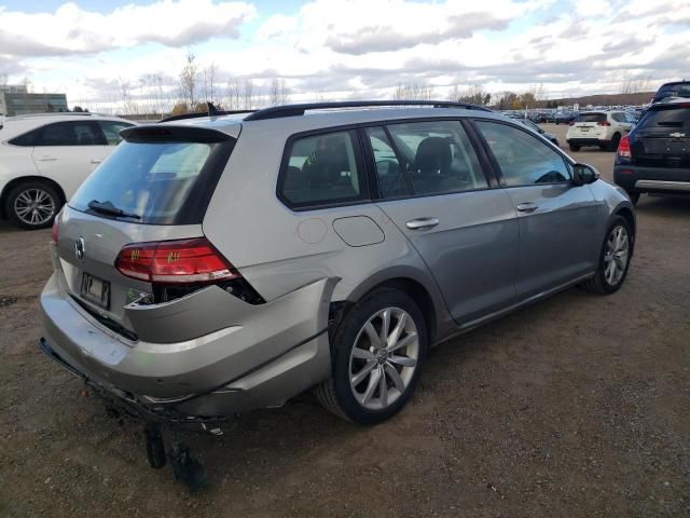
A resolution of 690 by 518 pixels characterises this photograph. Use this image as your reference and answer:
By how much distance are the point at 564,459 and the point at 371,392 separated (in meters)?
0.99

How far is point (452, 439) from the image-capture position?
112 inches

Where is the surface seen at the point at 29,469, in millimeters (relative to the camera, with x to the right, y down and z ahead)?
(-1550, 1036, 2701)

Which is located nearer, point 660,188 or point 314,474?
point 314,474

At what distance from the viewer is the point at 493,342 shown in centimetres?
398

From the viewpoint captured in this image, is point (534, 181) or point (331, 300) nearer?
point (331, 300)

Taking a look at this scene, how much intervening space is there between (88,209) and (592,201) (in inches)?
144

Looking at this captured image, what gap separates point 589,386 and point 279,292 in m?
2.10

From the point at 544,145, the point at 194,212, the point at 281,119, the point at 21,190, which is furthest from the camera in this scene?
the point at 21,190

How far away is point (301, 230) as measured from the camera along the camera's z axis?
2.51m

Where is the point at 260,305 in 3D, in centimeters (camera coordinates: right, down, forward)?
(-36, 20, 234)

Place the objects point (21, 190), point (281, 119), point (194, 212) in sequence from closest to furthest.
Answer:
point (194, 212), point (281, 119), point (21, 190)

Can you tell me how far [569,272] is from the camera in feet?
14.0

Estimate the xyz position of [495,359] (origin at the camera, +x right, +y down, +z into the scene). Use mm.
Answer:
(1019, 683, 3721)

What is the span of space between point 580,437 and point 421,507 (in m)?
1.01

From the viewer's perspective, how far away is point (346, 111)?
9.91 feet

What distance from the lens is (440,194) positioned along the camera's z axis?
3.24 m

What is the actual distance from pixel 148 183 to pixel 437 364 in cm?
218

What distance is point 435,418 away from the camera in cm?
305

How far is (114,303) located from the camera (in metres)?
2.45

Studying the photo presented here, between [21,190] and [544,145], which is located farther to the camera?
[21,190]

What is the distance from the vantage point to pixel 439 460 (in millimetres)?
2693

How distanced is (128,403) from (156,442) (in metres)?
0.23
